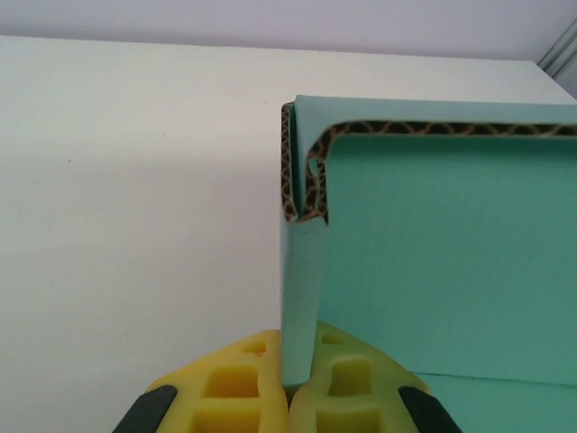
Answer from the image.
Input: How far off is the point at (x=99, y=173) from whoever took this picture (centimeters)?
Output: approximately 27.3 cm
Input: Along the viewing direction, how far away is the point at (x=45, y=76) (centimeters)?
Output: approximately 32.1 cm
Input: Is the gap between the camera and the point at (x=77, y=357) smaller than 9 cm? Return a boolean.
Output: false
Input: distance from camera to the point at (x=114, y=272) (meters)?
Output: approximately 0.230 m
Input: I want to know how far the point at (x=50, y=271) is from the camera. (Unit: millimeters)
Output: approximately 221 mm
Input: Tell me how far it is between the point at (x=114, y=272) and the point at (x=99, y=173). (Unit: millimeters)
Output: approximately 88 mm
